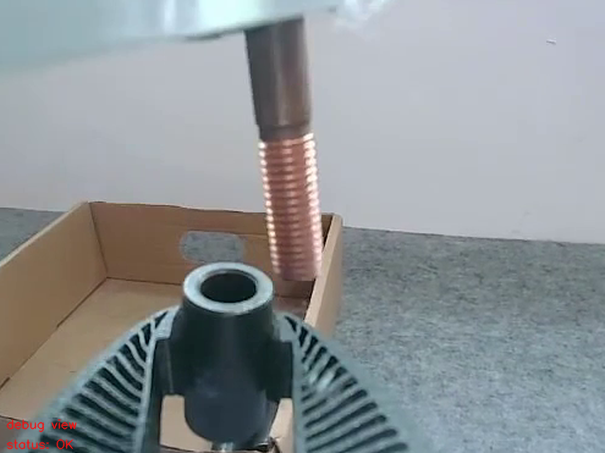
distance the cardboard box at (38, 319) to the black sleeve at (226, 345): 279 mm
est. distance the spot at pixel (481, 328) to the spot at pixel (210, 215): 196 mm
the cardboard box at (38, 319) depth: 340 mm
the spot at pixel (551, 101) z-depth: 392 mm
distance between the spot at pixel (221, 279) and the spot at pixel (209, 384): 21 mm
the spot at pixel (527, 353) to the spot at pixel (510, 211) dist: 143 mm
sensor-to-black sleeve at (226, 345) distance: 107 mm
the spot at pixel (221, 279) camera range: 117 mm
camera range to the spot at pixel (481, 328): 349 mm
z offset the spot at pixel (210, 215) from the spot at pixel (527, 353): 61 mm
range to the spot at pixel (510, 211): 437 mm
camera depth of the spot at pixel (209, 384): 111 mm
